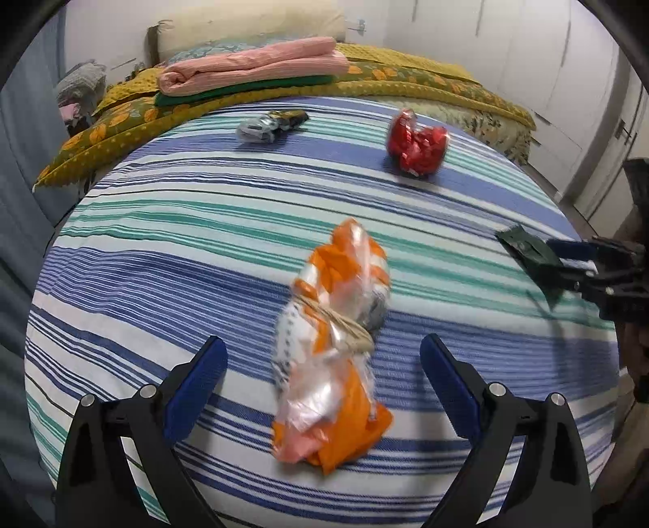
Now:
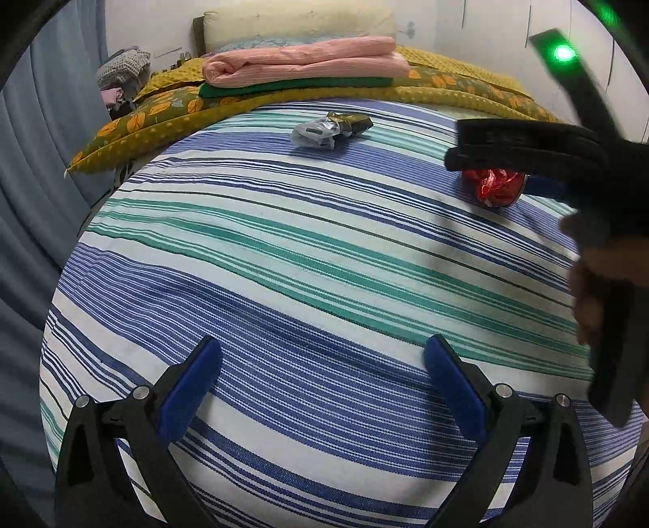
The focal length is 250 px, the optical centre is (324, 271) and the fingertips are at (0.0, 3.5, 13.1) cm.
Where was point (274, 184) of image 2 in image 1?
[222, 175]
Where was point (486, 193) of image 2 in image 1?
[408, 163]
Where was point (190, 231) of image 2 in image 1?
[152, 220]
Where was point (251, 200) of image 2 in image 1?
[203, 191]
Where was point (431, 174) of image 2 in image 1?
[359, 154]
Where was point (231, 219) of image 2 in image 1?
[186, 207]
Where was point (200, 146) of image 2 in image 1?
[156, 151]
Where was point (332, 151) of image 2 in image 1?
[272, 144]
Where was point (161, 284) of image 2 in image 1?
[130, 264]
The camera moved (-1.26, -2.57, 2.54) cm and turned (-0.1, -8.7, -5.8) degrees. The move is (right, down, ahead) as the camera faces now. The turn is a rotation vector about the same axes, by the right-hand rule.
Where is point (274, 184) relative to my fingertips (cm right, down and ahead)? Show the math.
Same point in image 1: (222, 175)
Lens distortion: too large to triangulate
Depth ≈ 19.0 cm
Right of the camera ≈ -4.0 cm
Down from the camera ≈ -7.1 cm
From the fingertips = (right, down, depth) − fingertips = (-4.0, -7.1, 19.0) − (0.0, 3.5, 13.1) = (-4.0, -10.6, 5.9) cm
Would the fingertips close on that exact spot? no
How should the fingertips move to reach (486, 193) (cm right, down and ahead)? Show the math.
Same point in image 1: (408, 163)
Lens distortion: too large to triangulate
Depth ≈ 15.8 cm
Right of the camera ≈ 12.7 cm
Down from the camera ≈ -6.1 cm
From the fingertips = (right, down, depth) − fingertips = (12.7, -6.1, 15.8) − (0.0, 3.5, 13.1) = (12.7, -9.6, 2.7) cm
Would the fingertips close on that exact spot? no
